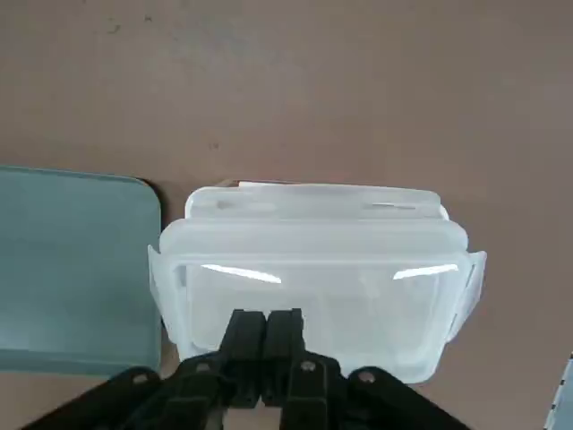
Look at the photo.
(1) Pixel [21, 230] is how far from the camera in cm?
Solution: Around 38.4 cm.
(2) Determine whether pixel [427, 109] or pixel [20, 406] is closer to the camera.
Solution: Pixel [427, 109] is closer.
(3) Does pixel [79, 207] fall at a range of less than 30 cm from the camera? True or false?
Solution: False
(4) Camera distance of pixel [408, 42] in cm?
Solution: About 34.4 cm.
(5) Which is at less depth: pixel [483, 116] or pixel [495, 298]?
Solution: Pixel [483, 116] is the nearer one.
